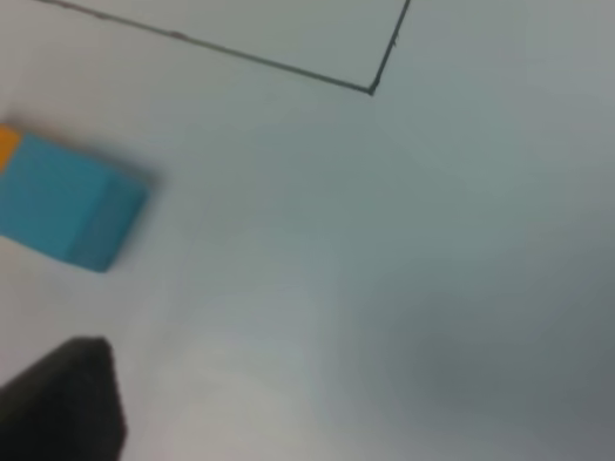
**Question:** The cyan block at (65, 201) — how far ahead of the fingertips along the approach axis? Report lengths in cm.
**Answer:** About 14.3 cm.

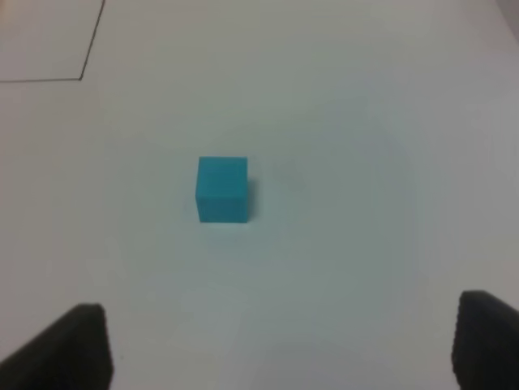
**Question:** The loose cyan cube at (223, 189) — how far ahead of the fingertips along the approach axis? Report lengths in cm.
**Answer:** About 23.4 cm.

